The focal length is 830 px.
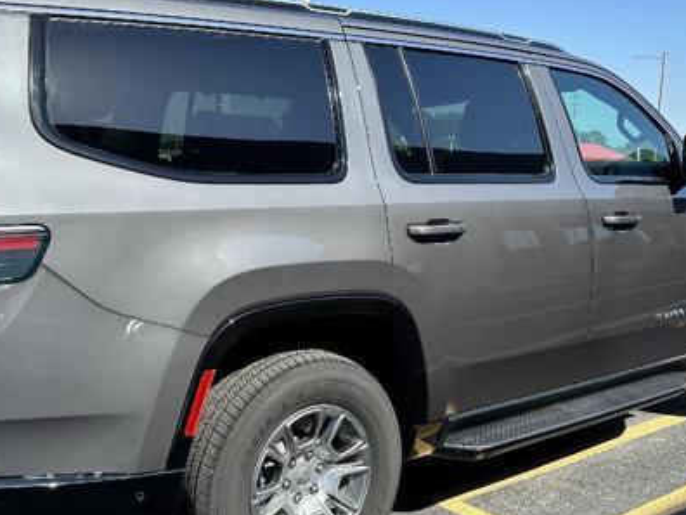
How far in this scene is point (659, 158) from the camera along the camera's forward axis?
14.3 feet

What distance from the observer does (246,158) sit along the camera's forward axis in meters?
2.67

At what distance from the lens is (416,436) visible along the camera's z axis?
3215 mm

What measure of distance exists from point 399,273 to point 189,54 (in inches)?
40.4

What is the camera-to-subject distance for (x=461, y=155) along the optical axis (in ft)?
11.0

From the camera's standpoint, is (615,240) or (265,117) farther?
(615,240)

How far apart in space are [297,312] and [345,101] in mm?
819

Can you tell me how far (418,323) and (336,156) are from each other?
66 centimetres

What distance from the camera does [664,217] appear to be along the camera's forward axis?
4.14m

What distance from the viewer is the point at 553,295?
3.54 m

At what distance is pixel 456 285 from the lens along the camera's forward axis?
3.13 m

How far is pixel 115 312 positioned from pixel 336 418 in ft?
3.01

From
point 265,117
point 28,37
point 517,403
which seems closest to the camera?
point 28,37

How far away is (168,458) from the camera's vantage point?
2.43 m

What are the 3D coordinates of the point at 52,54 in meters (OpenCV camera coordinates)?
(-0.84, -0.58, 2.36)

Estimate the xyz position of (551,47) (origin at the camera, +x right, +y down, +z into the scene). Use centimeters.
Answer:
(100, -100, 412)

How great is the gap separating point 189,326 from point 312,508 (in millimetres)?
867

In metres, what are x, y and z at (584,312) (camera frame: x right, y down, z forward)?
(1.06, 0.25, 3.71)

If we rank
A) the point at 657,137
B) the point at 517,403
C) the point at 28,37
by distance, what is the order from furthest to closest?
the point at 657,137
the point at 517,403
the point at 28,37

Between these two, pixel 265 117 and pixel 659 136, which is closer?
pixel 265 117

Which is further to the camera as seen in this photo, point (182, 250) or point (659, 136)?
point (659, 136)

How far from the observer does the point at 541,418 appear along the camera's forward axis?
3.56 metres

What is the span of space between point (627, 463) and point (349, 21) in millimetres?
2611
